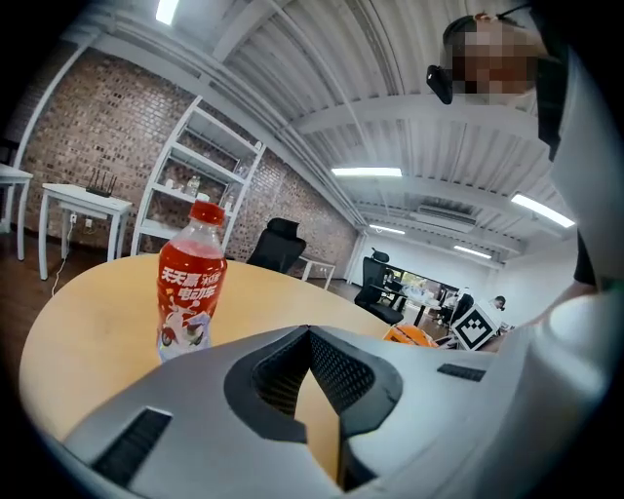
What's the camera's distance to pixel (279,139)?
Approx. 218.7 cm.
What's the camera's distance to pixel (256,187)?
Approx. 221.3 cm.
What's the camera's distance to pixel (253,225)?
Approx. 237.8 cm.
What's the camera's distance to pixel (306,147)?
Approx. 212.5 cm.
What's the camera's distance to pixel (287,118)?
Approx. 196.6 cm.
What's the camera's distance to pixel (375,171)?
Approx. 182.5 cm.
